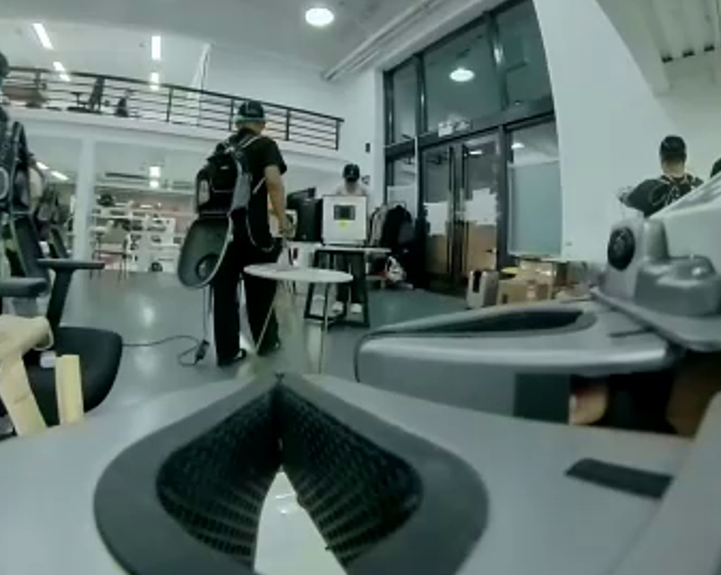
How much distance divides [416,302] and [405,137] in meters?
2.969

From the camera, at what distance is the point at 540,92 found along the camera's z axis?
3.664 m

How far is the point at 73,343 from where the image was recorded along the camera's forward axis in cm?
71.2

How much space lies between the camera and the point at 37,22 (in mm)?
2403

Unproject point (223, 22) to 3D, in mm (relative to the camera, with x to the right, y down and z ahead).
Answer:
(-2199, -4681, 4145)

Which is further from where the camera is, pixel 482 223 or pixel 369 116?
pixel 369 116

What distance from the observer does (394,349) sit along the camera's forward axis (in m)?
0.125

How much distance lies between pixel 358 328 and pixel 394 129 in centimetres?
414.4

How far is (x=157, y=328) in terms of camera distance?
88.39 inches

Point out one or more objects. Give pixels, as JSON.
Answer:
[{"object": "backpack", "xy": [219, 178]}, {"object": "little round table", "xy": [300, 276]}]

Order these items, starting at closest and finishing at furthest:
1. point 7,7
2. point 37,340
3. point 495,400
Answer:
point 495,400, point 37,340, point 7,7

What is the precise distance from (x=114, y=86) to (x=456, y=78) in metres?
5.666

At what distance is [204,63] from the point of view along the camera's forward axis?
4395 mm

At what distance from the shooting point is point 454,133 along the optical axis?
466.4 centimetres

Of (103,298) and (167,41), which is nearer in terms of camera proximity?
(103,298)

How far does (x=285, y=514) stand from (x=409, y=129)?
19.210ft

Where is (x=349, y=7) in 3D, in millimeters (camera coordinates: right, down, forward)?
(102, -4890, 4494)

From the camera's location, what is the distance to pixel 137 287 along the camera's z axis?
11.164 ft
